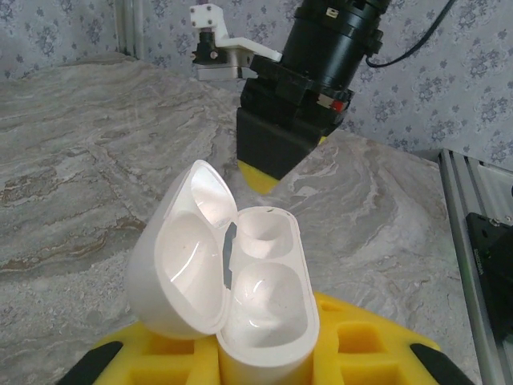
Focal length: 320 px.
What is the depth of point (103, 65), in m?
0.60
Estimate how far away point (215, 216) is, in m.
0.09
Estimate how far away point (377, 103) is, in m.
0.63
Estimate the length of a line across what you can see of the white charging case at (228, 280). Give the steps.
True size ≈ 4.0 cm
Opposite edges: (145, 229), (317, 334)
Apparent size = √((317 - 145)² + (334 - 229)²) = 202 px
